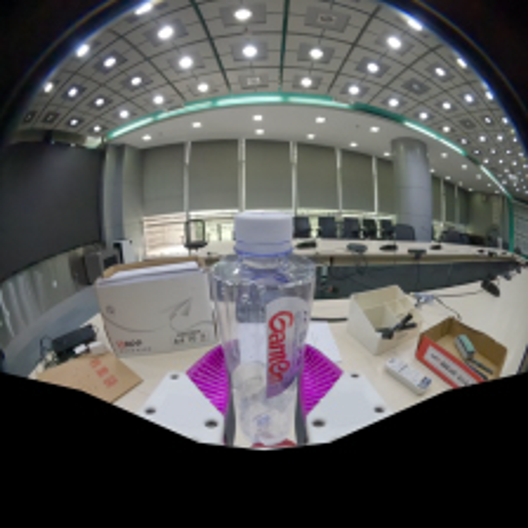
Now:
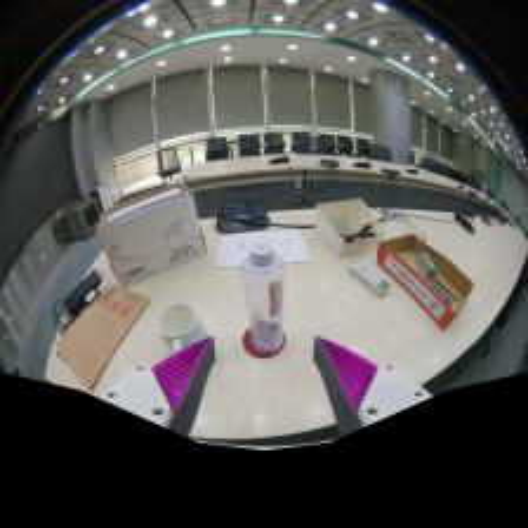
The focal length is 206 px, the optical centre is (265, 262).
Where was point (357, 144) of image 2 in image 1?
[380, 227]
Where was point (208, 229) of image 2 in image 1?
[222, 315]
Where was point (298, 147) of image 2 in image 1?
[324, 232]
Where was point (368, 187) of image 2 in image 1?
[395, 270]
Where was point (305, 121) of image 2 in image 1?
[331, 204]
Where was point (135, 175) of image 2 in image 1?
[161, 240]
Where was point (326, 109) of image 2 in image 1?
[351, 190]
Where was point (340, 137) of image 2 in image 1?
[365, 220]
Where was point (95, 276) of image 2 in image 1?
[90, 332]
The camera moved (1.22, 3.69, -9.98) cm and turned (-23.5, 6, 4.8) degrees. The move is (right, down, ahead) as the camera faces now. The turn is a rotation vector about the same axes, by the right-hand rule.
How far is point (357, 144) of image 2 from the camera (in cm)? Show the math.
Same point in image 1: (380, 227)
Lens distortion: too large to triangulate
Depth ≈ 495.3 cm
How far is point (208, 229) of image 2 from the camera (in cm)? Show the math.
Same point in image 1: (222, 315)
Lens distortion: small
With the camera's turn undone = (222, 315) rotated by (23.5, -6, -4.8) degrees = (201, 234)
Parallax in x = 201 − 208 = -7 px, too small to triangulate
Depth ≈ 81.8 cm
